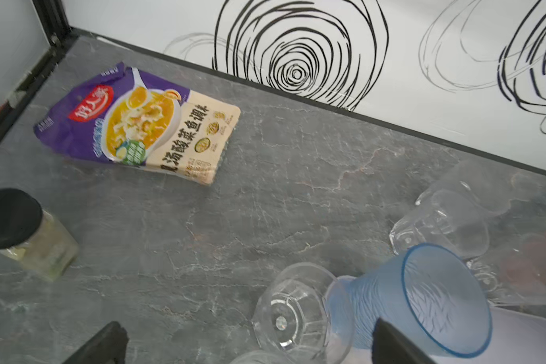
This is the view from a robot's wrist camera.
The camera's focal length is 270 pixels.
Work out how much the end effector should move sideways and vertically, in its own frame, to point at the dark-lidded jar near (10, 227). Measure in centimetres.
Left by 17.7 cm, down by 3.0 cm
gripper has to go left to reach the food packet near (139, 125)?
Yes
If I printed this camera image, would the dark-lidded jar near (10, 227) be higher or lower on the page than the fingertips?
Higher
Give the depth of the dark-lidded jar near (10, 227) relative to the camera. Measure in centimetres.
About 19.7 cm
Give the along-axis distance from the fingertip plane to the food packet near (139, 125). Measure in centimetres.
About 29.8 cm
